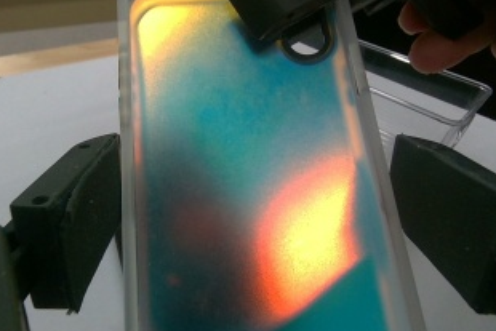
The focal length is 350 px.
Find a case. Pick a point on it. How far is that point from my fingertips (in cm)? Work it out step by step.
Where the fingertips would meet: pixel (250, 156), depth ≈ 11.2 cm
Case: pixel (264, 259), depth ≈ 8.1 cm
Forward = object depth - fingertip depth = 8.1 - 11.2 = -3.1 cm
Right of the fingertips ≈ 0.1 cm
Down from the fingertips ≈ 2.4 cm
Straight-line distance = √(forward² + right² + down²) = √((-3.1)² + 0.1² + 2.4²) = 3.9 cm
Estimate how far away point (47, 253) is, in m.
0.065
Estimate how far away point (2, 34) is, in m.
1.403
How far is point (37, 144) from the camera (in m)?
0.264
